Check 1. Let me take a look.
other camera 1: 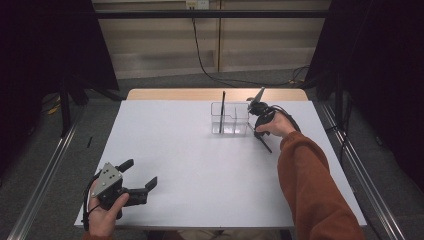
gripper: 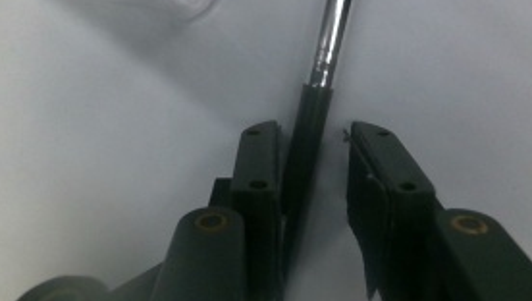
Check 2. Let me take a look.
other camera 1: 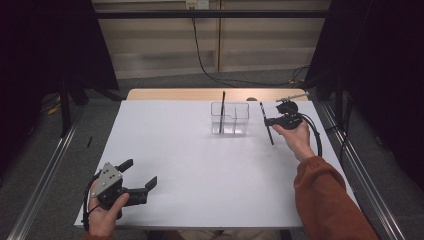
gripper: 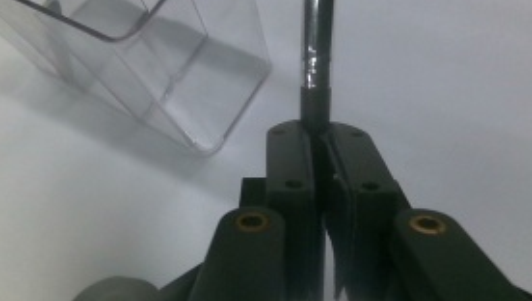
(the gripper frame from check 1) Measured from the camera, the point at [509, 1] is 9.6 centimetres away.
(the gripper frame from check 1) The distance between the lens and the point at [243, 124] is 10.7 centimetres.
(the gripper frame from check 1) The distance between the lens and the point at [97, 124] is 10.9 centimetres.
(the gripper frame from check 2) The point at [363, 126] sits 18.6 centimetres from the camera.
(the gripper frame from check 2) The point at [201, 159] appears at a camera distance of 19.3 centimetres.
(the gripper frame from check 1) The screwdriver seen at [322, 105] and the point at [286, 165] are 1.6 centimetres apart.
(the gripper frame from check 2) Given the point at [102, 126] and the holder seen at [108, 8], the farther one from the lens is the point at [102, 126].
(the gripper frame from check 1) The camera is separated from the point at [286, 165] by 9.7 centimetres.
